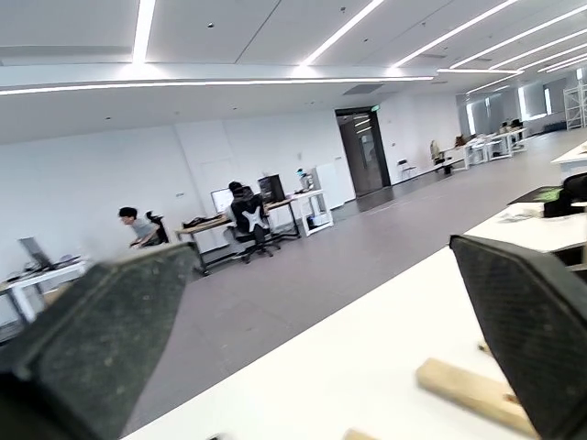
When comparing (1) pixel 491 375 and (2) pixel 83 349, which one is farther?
(1) pixel 491 375

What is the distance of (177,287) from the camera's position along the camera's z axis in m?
0.08

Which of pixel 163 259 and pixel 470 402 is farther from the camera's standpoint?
pixel 470 402

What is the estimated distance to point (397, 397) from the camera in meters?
0.33

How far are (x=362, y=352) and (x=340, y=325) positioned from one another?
85 millimetres

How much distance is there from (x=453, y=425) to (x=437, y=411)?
0.072 feet

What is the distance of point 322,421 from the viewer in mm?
329

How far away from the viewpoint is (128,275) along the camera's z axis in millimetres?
62

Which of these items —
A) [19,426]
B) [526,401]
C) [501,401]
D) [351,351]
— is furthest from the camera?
[351,351]

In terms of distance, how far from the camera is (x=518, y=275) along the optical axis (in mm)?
63

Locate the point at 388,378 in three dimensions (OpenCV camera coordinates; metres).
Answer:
(0.110, 0.188, 0.365)

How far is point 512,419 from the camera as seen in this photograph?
0.26m

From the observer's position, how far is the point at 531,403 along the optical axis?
0.197 ft

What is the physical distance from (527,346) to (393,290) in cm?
54.3

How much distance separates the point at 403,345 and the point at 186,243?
409 mm

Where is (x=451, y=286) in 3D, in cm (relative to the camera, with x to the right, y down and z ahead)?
(28.6, 10.1, 54.1)

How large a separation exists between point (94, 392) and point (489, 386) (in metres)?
0.36

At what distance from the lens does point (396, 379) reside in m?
0.36

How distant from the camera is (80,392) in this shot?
4.9 centimetres

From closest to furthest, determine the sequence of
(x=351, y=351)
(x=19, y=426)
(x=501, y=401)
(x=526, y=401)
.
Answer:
(x=19, y=426) → (x=526, y=401) → (x=501, y=401) → (x=351, y=351)

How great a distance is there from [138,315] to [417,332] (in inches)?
17.73

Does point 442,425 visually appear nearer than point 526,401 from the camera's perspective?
No

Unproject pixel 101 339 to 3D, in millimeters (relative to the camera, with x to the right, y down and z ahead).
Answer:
(-40, 21, 55)
